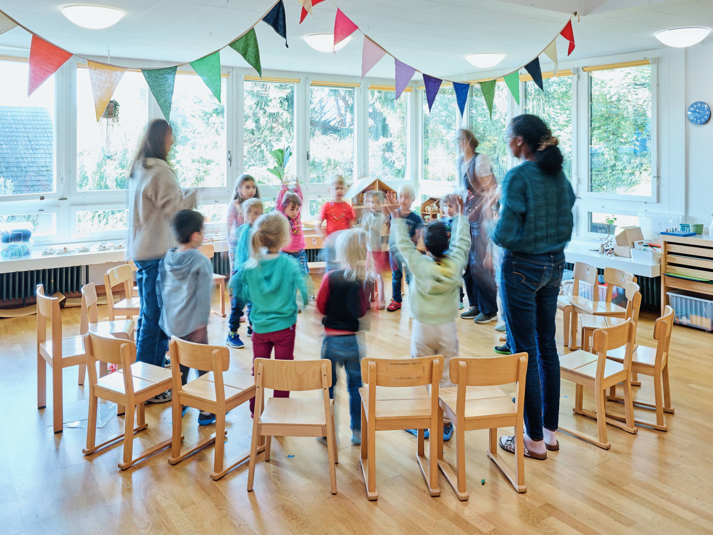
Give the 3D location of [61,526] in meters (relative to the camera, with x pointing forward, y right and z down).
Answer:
(2.20, -1.12, 0.98)

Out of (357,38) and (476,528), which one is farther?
(357,38)

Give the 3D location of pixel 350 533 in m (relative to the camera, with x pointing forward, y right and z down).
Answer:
(2.17, -0.02, 1.00)

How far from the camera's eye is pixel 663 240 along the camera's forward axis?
17.0 feet

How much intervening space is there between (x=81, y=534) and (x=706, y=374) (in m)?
3.79

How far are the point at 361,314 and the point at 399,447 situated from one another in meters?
0.72

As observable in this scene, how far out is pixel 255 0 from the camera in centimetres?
385

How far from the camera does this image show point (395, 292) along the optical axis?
18.7 feet

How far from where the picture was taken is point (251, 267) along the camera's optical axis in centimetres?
279

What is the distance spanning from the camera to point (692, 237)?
5.00m

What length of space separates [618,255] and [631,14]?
224 cm

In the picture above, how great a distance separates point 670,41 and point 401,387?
3.87m

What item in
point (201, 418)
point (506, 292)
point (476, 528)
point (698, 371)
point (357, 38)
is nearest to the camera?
point (476, 528)

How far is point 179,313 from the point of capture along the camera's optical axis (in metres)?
3.04

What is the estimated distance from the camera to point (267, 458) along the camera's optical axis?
2709mm

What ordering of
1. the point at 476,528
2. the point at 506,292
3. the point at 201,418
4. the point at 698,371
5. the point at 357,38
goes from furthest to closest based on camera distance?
the point at 357,38 → the point at 698,371 → the point at 201,418 → the point at 506,292 → the point at 476,528

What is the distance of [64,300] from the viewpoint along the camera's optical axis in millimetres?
5949

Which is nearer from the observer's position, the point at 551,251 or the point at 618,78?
the point at 551,251

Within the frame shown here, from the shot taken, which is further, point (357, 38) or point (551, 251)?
point (357, 38)

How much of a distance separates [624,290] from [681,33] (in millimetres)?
2194

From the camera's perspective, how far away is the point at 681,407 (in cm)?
334

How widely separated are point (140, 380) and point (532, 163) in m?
2.11

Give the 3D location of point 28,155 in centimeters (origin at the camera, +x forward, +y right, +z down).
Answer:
(588, -334, -114)
